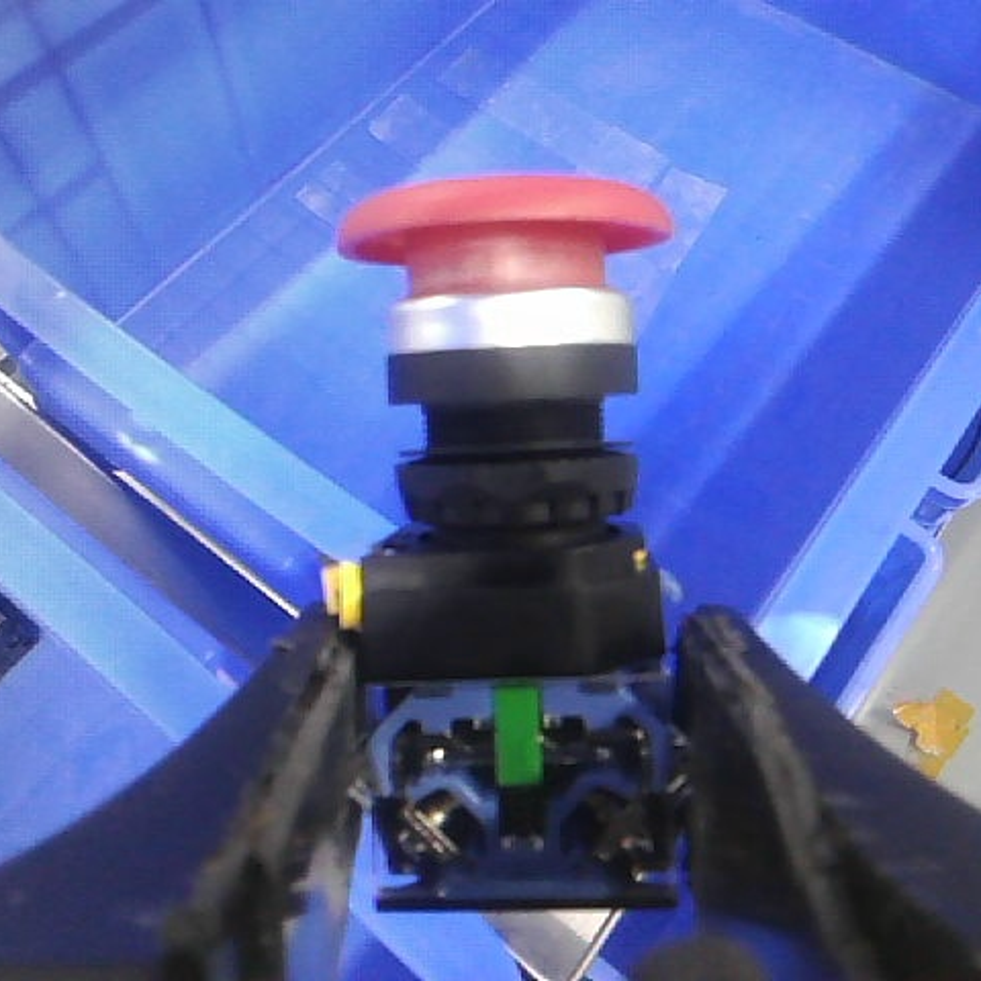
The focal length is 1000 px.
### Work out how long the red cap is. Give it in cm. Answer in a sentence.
Tip to tip, the red cap measures about 3.7 cm.

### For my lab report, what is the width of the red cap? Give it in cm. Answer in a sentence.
The physical width of the red cap comes out to 1.2 cm.

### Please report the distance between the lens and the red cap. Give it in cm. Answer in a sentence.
In this image, the depth of the red cap is roughly 10.7 cm.

